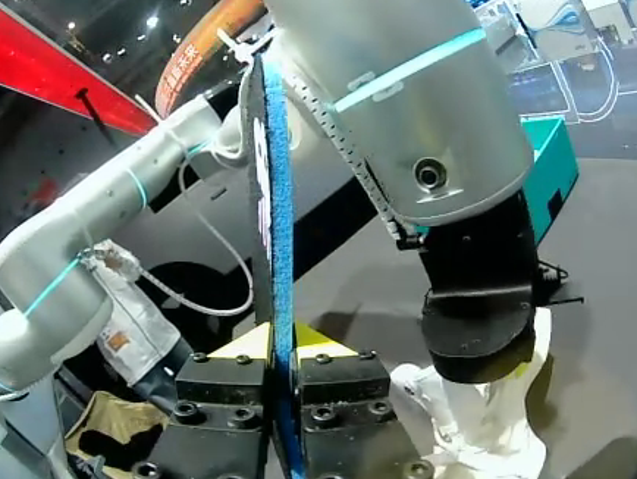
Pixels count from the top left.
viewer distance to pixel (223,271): 2.75m
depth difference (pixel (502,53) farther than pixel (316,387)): 4.35m
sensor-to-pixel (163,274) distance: 2.60m
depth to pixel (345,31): 0.11m
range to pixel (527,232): 0.15m
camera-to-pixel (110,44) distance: 4.24m
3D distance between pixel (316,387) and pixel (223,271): 2.82m
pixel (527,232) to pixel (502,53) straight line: 6.52m
